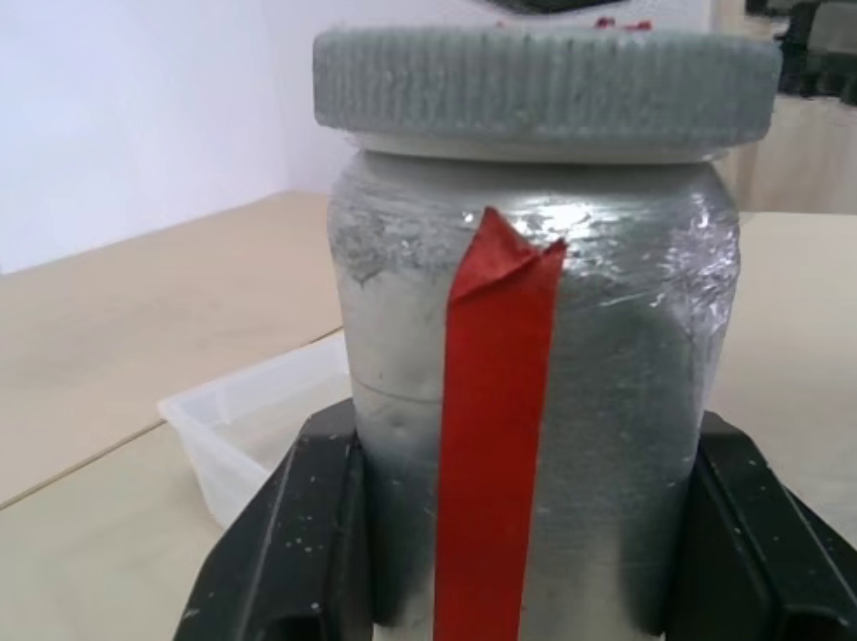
Without touching the camera, which way should the jar be moved sideways so that it's centred horizontally in the frame?
Left.
If we moved the grey lid instead of the camera, which way sideways would it need to go to be horizontally centred in the photo?
Left.
